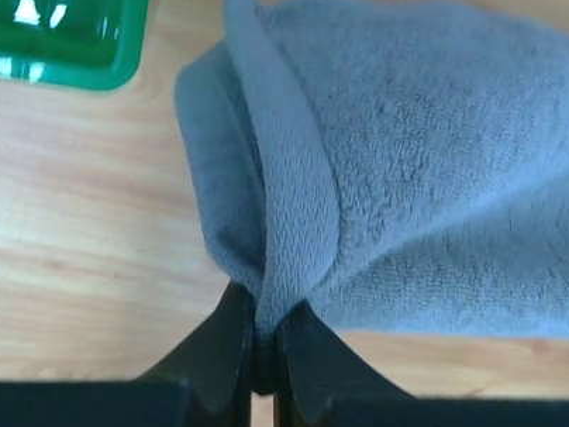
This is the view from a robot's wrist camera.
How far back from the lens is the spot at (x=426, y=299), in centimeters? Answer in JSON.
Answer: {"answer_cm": 19.2}
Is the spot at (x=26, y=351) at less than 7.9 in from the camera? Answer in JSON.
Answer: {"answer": false}
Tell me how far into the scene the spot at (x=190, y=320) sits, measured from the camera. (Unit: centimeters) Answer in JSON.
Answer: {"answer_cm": 38.7}
